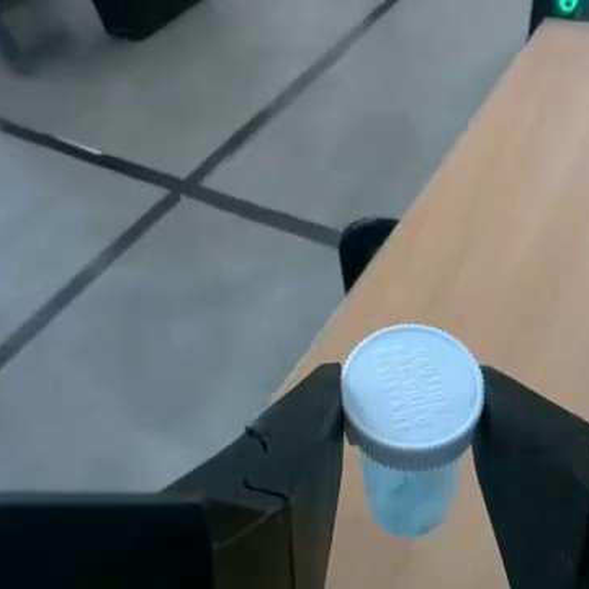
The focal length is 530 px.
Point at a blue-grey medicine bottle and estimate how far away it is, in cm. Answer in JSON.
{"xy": [409, 429], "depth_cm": 8.9}
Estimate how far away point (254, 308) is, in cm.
154.2
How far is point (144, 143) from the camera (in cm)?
214.4
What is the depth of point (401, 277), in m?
0.226
